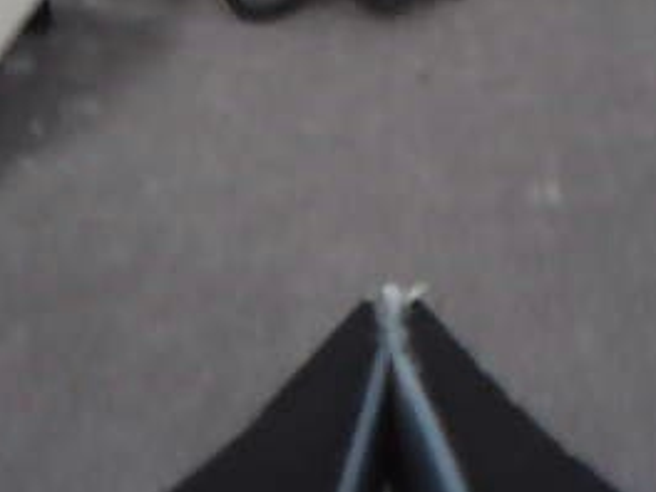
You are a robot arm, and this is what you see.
What's the range from the camera to the spot at (555, 45)?
Answer:
21.2 inches
What's the range from the camera to the spot at (453, 172)?
Answer:
17.4 inches
What's the range from the camera to the spot at (205, 262)?
Answer:
15.5 inches
What's the range from the camera to the spot at (83, 8)?
Answer:
22.7 inches
What's the range from the camera to the spot at (244, 460)?
Answer:
3.7 inches
What's the range from the camera to the spot at (291, 192)?
Answer:
16.9 inches
